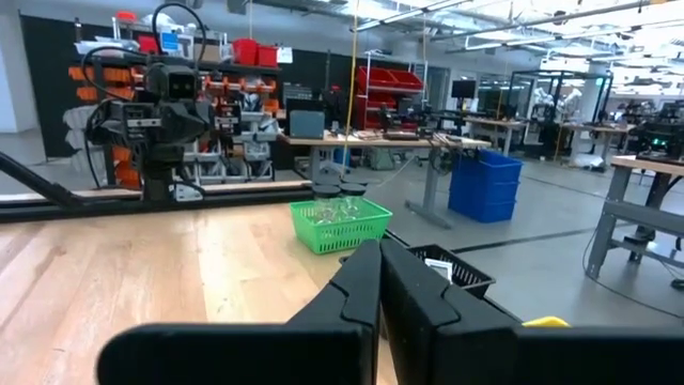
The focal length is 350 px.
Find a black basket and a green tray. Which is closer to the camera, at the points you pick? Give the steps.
Black basket: at (471, 279), depth ≈ 43.0 cm
Green tray: at (340, 235), depth ≈ 56.6 cm
Compare the depths: 43.0 < 56.6
Closer to the camera: black basket
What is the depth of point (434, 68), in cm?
536.5
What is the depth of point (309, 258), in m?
0.547
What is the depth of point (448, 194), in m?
3.841
